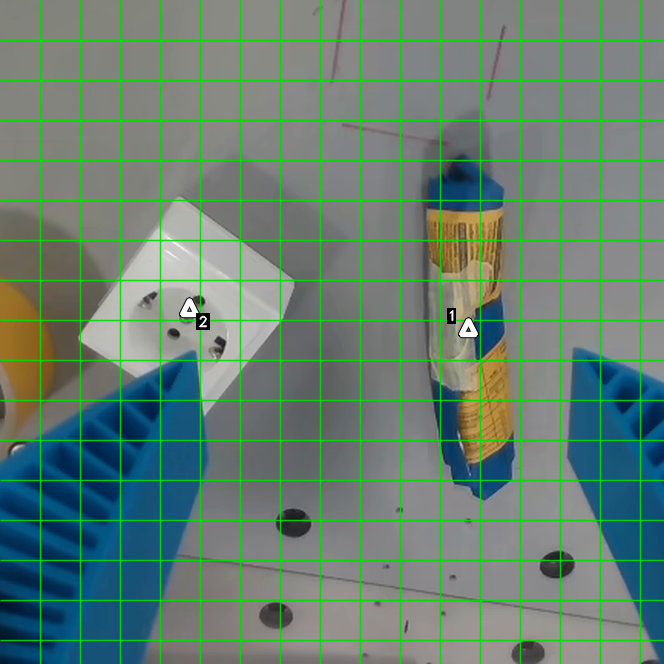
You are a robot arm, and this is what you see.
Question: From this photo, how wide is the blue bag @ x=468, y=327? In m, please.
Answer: 0.034

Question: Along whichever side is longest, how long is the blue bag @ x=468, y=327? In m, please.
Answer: 0.155

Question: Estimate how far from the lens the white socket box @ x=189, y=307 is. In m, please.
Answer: 0.390

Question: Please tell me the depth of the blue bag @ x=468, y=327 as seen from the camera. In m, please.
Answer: 0.397

